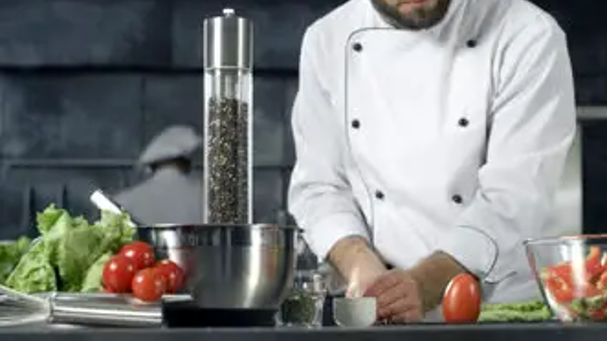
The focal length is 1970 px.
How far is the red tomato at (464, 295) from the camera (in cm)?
280.3
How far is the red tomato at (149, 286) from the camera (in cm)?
244.2
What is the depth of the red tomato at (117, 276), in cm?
250.0
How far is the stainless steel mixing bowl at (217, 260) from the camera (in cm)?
253.1
